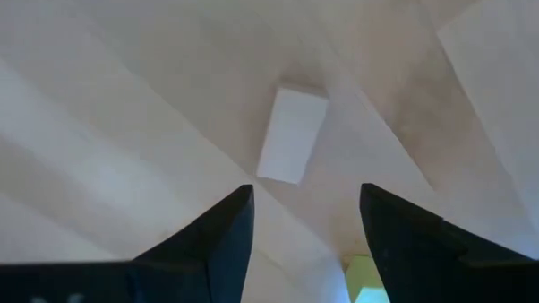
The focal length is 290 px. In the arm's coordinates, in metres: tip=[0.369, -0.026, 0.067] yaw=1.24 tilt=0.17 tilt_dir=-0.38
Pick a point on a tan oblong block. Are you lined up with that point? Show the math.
Tan oblong block: at (292, 134)
Going straight down, the gripper lands at: (303, 125)
Offset right in the image: about -0.006 m
Offset up in the image: about -0.007 m
Image right, in the arm's axes = (cos(yaw), sin(yaw)) = (cos(1.24), sin(1.24)) = (0.325, 0.946)
Image up, in the arm's axes = (-sin(yaw), cos(yaw)) = (-0.946, 0.325)
Move = offset right * image right + offset up * image up = -0.006 * (0.325, 0.946) + (-0.007) * (-0.946, 0.325) = (0.005, -0.008) m
Goal = tip + move = (0.369, -0.026) + (0.005, -0.008) = (0.374, -0.034) m
Length of the move = sqrt(0.005^2 + (-0.008)^2) = 0.009 m
Lined up (within 0.02 m)? 0.009 < 0.02, so yes
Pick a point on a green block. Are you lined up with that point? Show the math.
Green block: at (368, 280)
Going straight down, the gripper lands at: (303, 125)
Offset right in the image: about 0.055 m
Offset up in the image: about -0.128 m
Image right, in the arm's axes = (cos(yaw), sin(yaw)) = (cos(1.24), sin(1.24)) = (0.325, 0.946)
Image up, in the arm's axes = (-sin(yaw), cos(yaw)) = (-0.946, 0.325)
Move = offset right * image right + offset up * image up = 0.055 * (0.325, 0.946) + (-0.128) * (-0.946, 0.325) = (0.139, 0.010) m
Goal = tip + move = (0.369, -0.026) + (0.139, 0.010) = (0.508, -0.016) m
Length of the move = sqrt(0.139^2 + 0.010^2) = 0.139 m
Lined up (within 0.02 m)? 0.139 >= 0.02, so no
